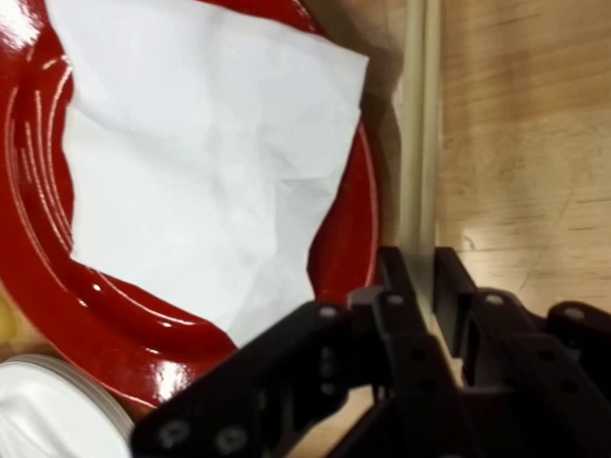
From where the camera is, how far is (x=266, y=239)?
8.95 inches

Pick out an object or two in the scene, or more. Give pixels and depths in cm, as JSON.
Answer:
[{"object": "white napkin", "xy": [194, 140], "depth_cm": 23.0}]

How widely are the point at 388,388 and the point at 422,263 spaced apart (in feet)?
0.248

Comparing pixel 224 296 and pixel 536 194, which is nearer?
pixel 536 194

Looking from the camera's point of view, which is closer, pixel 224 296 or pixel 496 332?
pixel 496 332

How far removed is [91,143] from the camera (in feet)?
0.838

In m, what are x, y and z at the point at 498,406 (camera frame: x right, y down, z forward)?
(0.037, 0.035, 0.088)

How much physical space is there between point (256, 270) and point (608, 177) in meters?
0.159

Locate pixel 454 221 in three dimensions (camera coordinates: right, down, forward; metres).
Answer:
(0.064, -0.003, 0.197)

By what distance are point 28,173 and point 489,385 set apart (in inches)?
10.78

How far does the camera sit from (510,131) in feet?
0.582

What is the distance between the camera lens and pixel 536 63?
0.167m

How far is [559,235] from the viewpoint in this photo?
7.11 inches

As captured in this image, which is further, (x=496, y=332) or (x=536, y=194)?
(x=536, y=194)

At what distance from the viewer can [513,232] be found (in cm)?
18.8

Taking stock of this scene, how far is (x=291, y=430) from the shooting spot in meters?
0.103

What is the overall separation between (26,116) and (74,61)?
0.052m

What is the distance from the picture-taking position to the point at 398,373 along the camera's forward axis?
0.089 m
